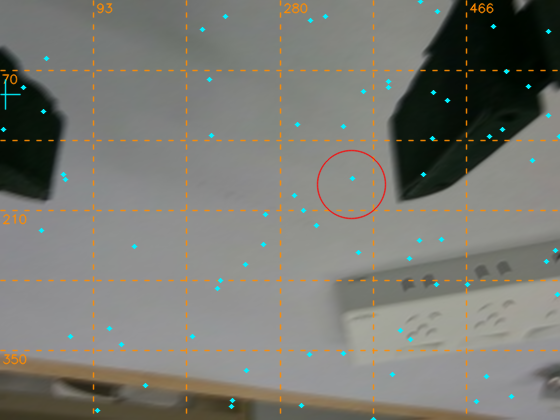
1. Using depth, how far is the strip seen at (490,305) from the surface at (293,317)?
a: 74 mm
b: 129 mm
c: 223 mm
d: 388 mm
b
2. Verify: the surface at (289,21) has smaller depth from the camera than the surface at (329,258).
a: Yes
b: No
a
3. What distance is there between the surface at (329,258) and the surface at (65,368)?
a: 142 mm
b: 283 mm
b
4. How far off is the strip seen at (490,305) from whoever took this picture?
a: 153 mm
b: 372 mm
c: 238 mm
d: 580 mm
c
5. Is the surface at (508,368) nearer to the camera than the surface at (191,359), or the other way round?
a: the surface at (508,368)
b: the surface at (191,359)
b
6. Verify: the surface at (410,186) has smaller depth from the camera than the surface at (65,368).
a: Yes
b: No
a
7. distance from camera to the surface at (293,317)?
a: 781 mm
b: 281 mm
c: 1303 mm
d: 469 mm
b
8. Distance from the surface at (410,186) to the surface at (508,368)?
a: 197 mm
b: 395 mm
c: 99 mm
b
